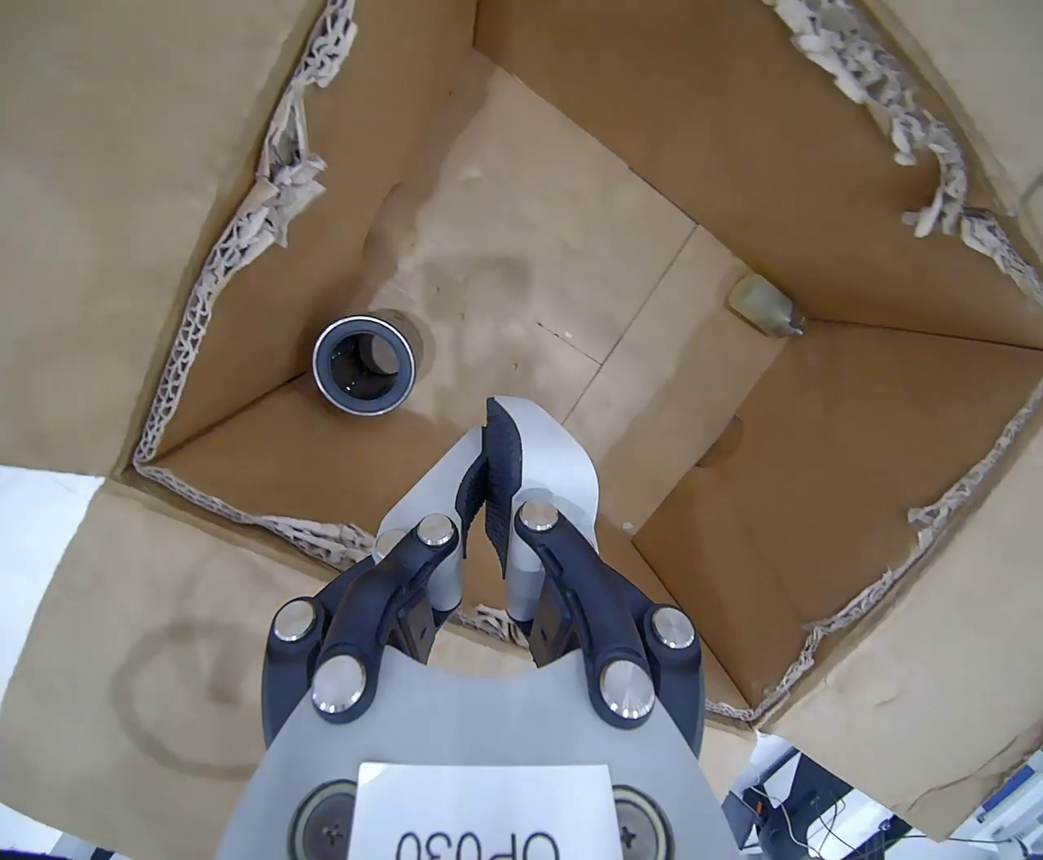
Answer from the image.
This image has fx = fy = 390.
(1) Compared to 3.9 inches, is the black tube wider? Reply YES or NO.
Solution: NO
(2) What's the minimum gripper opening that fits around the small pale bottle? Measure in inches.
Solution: I'd say 1.1 inches.
